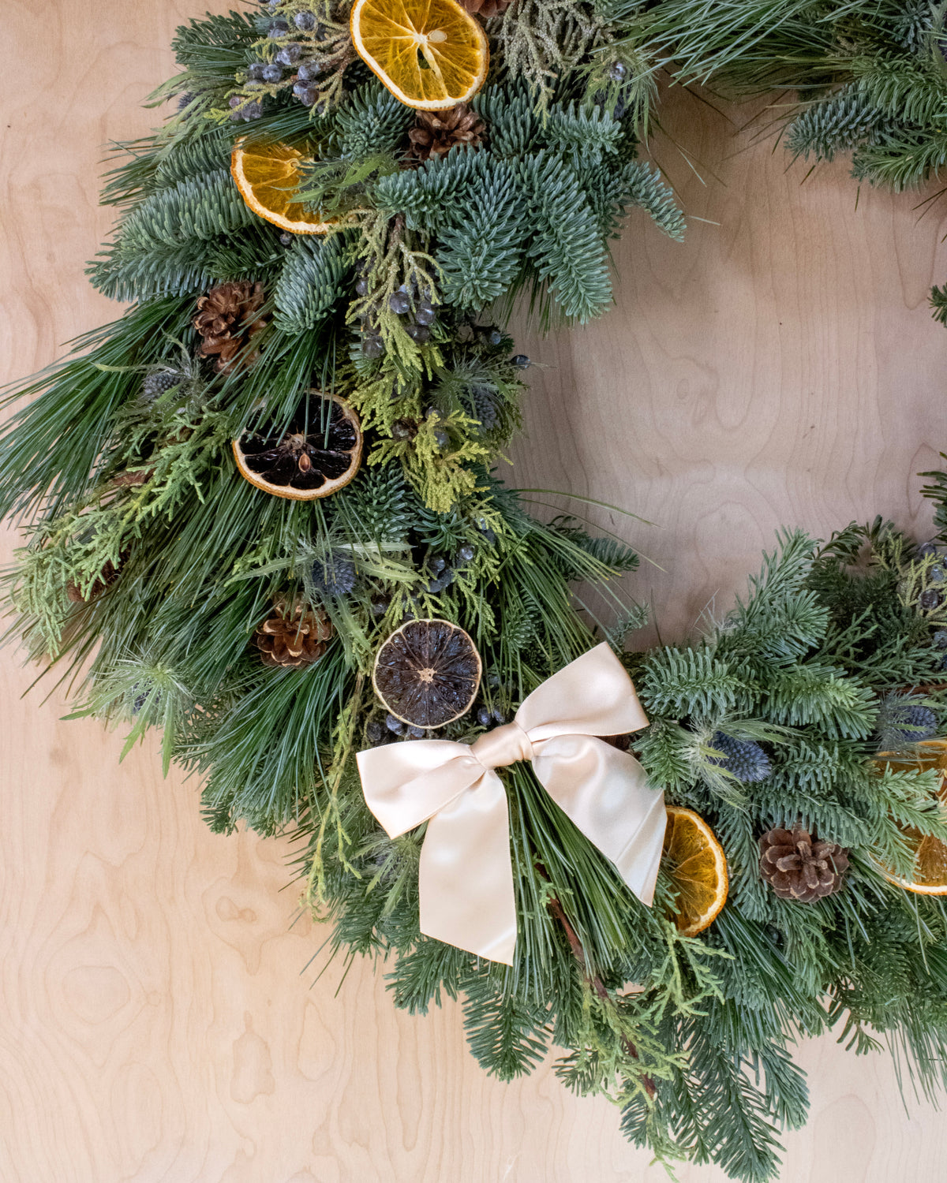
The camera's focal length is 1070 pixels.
farther item, the surface at (709, 299) vs the brown twig: the surface at (709, 299)
distance between the dark dried citrus slice near (303, 449) and the cream satin bow near (483, 811): 0.190 m
the pine cone near (230, 322) depth value: 0.498 m
the dark dried citrus slice near (303, 449) distance from viewpoint: 0.492 m
the cream satin bow distance to camera: 0.508 m
